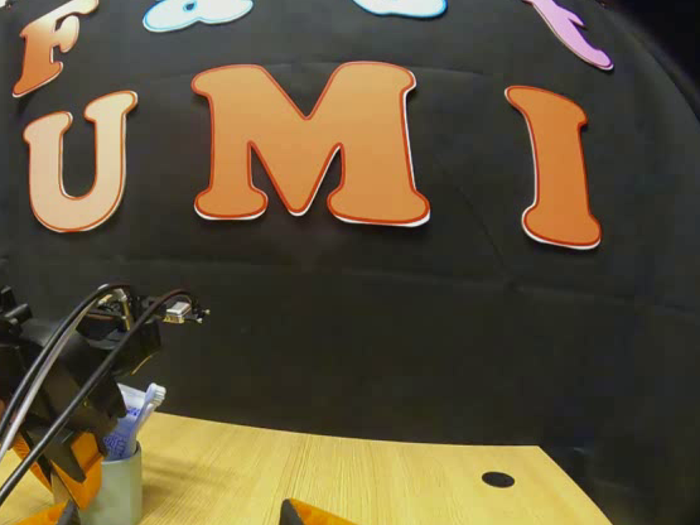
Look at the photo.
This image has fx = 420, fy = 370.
1. What's the z-distance of the spot at pixel (44, 189) from the camera?
That's 61.4 cm.
2. If I drew a straight line from the spot at pixel (405, 198) to the spot at pixel (44, 189), how long would it be?
Just about 66.1 cm.
3. Does the spot at pixel (353, 379) fall at a range of less than 100 cm from the camera? (Y/N)
Y.
4. Say the depth of the spot at pixel (33, 507).
That's 27.0 cm.
5. Estimate how far from the lens the spot at pixel (405, 198) is.
57.8 cm, roughly.
6. Now find how far the spot at pixel (204, 345) is from the spot at pixel (454, 407).
It comes to 43.4 cm.
